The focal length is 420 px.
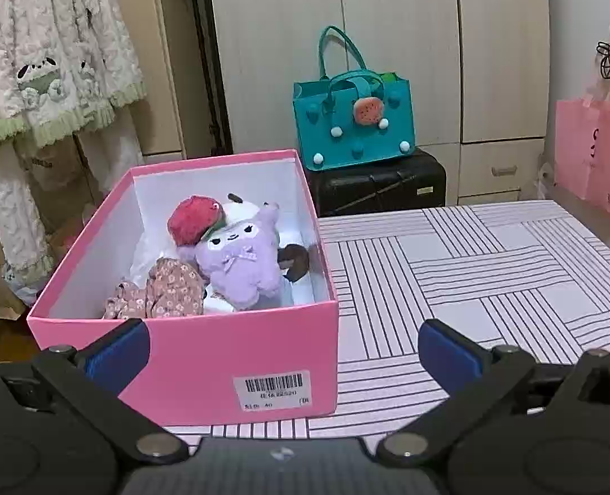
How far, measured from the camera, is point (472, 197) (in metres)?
1.314

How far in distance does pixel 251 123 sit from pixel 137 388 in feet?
3.155

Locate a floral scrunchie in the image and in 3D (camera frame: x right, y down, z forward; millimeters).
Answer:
[168, 291], at (-111, 37, 331)

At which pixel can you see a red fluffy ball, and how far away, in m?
[196,221], 0.372 m

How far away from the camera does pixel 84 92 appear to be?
0.869 meters

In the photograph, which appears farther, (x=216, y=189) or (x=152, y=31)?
(x=152, y=31)

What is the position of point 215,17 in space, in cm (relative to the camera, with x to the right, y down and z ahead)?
(-22.6, -59.4, 95.6)

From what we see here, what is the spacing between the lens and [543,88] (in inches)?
44.77

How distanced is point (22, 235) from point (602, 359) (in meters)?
0.990

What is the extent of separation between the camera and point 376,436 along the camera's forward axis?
0.888 ft

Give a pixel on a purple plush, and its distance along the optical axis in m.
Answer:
[238, 257], 0.349 m

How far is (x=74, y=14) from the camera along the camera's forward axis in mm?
815

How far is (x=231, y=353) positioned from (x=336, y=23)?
1008 mm

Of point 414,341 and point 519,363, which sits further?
point 414,341

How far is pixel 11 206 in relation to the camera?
74.9 cm

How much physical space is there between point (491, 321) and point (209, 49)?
1156 mm

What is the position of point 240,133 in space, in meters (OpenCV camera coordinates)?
(-0.177, -0.315, 1.123)

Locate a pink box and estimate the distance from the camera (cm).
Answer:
(213, 356), 24.4 cm

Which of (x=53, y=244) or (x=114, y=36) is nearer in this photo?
(x=114, y=36)

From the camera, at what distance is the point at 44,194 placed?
1.224m

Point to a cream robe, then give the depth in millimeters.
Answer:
(44, 63), 713 millimeters

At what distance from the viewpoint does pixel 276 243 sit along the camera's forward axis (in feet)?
1.241
